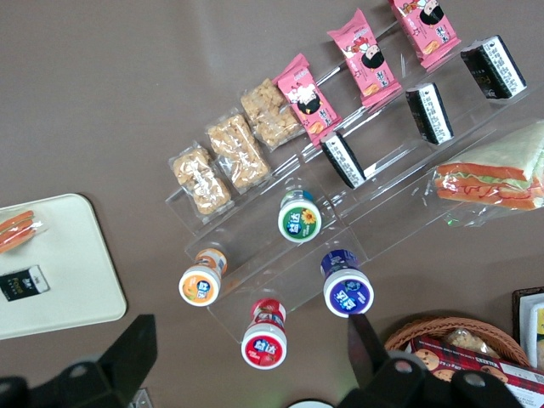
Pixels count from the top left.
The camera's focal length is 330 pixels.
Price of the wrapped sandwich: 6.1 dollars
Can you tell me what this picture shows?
Packaged snacks, small round containers and a wrapped sandwich are arranged on and around a clear stepped stand, with a white tray on the left and a wicker basket at the lower right.
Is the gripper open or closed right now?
The gripper is open, with its two dark fingers spread apart.
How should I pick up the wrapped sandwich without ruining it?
Gently, without squeezing it
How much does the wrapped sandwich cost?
The wrapped sandwich costs 6.1 dollars.
Under 50 cm from the camera, the blue-lidded bottle at pixel 346,288?
yes
